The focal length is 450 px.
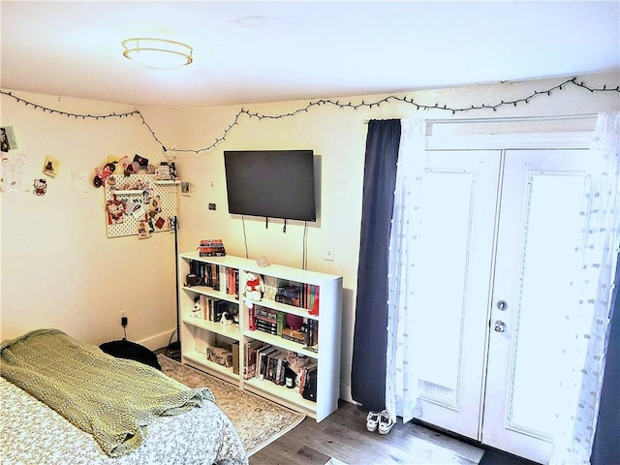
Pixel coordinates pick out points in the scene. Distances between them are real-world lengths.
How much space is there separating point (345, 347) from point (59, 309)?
94.0 inches

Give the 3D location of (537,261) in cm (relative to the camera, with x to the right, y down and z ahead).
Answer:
(136, 17, 271)

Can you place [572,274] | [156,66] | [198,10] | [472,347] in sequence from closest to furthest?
[198,10] → [156,66] → [572,274] → [472,347]

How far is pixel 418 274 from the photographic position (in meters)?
3.10

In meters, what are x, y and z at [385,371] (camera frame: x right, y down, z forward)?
(0.54, 1.00, 3.24)

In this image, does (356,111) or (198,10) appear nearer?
(198,10)

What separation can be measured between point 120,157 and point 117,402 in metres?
2.33

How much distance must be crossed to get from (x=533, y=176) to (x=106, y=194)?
3.35 meters

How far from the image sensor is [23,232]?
347 cm

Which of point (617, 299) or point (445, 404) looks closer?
point (617, 299)

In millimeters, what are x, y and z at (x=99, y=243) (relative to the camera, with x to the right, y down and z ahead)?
(-1854, 98, 3969)

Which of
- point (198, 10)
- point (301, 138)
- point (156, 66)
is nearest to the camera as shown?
point (198, 10)

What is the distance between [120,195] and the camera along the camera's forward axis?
13.2 ft

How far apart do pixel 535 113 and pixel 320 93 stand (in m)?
1.39

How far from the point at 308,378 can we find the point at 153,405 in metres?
1.27

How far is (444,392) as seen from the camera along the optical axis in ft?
10.4

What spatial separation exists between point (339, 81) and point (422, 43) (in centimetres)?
92

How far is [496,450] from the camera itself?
9.71 ft

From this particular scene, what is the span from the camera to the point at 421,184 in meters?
3.01

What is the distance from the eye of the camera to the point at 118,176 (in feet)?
13.2

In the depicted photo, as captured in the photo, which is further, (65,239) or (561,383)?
(65,239)

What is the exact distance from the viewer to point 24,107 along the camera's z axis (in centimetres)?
338

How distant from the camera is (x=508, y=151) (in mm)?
2730
